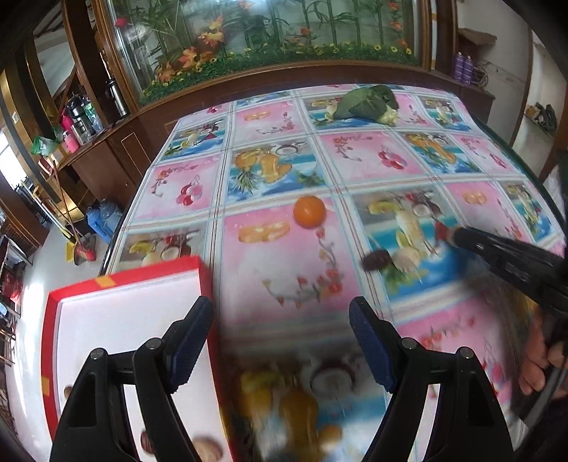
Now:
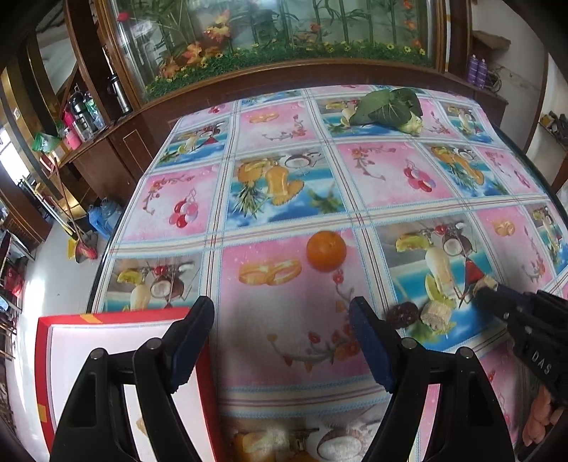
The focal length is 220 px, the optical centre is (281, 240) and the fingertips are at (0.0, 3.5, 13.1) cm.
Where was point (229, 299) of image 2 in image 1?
[230, 255]
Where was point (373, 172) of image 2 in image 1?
[351, 155]
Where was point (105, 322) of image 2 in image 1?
[119, 284]
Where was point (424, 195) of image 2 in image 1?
[396, 172]
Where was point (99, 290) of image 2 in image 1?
[112, 261]
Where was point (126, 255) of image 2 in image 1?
[138, 231]
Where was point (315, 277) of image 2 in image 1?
[301, 234]
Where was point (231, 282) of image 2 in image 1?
[232, 242]
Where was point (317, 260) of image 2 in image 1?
[302, 221]
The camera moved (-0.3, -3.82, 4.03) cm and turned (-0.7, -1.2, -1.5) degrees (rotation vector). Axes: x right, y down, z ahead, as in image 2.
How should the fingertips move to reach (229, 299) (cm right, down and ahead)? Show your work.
In image 1: (230, 255)
Lens distortion: small
With the camera's turn undone = (230, 255) rotated by (0.7, 1.2, 1.5) degrees = (235, 251)
Disparity in y = 251 - 299 = -48 px
Pixels from centre = 251 - 240 = 11 px
Depth = (focal length × move down - pixels from centre × move ahead) / disparity = (220 × (-3.82) - 11 × 4.03) / (-48) = (-840.4 - 44.33) / (-48) = -884.73 / (-48) = 18.4 cm
Right of the camera ≈ -4.6 cm
Down from the camera ≈ 5.2 cm
Offset = (right, down, depth) - fingertips = (-4.6, 5.2, 18.4) - (0.0, 3.5, 13.1) = (-4.6, 1.7, 5.3) cm
Would the fingertips close on that exact spot? no
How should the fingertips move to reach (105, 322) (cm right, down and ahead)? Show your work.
In image 1: (119, 284)
Lens distortion: too large to triangulate
Depth by eye ≈ 14.7 cm
Right of the camera ≈ -16.8 cm
Down from the camera ≈ 7.8 cm
Offset = (right, down, depth) - fingertips = (-16.8, 7.8, 14.7) - (0.0, 3.5, 13.1) = (-16.8, 4.3, 1.6) cm
Would the fingertips close on that exact spot? no
